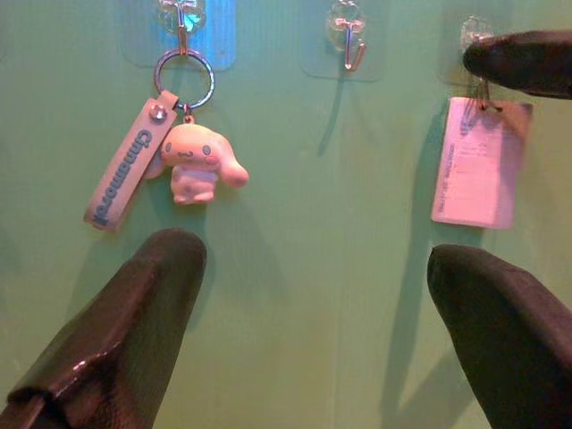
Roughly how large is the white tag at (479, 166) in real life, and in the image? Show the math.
Actual size: about 7.5 cm
Endpoints: (471, 225), (488, 110)
Apparent size = sqrt((488 - 471)^2 + (225 - 110)^2) = 116 px
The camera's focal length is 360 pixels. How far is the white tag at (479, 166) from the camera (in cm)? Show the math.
Distance = focal length * actual size / apparent size = 360 * 7.5 / 116 = 23.3 cm
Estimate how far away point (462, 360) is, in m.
0.087
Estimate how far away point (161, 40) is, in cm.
17.1
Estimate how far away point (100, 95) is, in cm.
16.6
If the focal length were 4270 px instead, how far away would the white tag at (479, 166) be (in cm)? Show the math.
Distance = focal length * actual size / apparent size = 4270 * 7.5 / 116 = 276.1 cm
